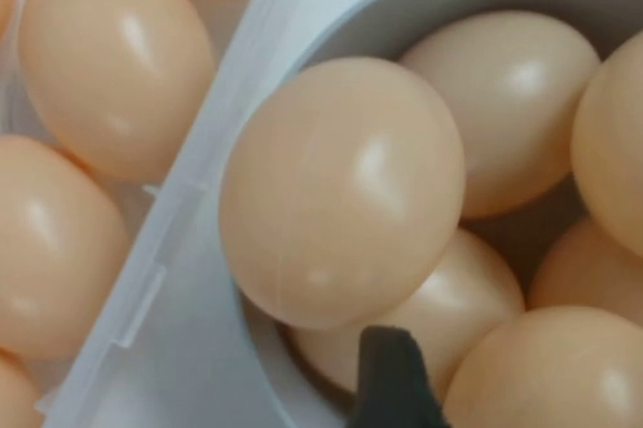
What's the depth of the egg at <342, 189> in this frame?
(A) 65 millimetres
(B) 131 millimetres
(B) 131 millimetres

What gripper opening do I need for the egg at <342, 189>?
(A) 42 millimetres
(B) 25 millimetres
(A) 42 millimetres

